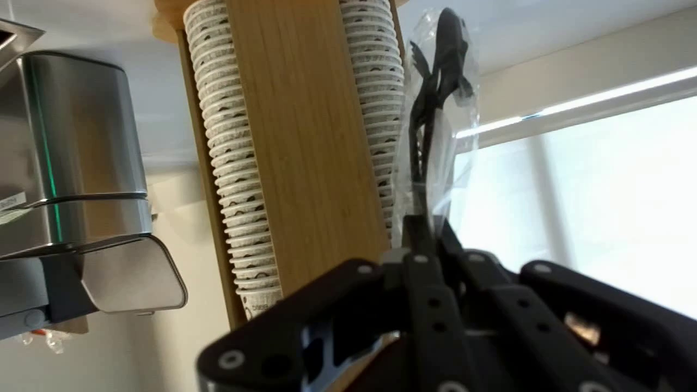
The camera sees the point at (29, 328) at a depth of 64 centimetres.
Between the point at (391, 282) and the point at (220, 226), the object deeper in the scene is the point at (220, 226).
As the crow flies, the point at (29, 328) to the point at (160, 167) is 61 centimetres.
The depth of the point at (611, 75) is 78 centimetres.
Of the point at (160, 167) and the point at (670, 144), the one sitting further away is the point at (160, 167).
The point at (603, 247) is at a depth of 89 centimetres.
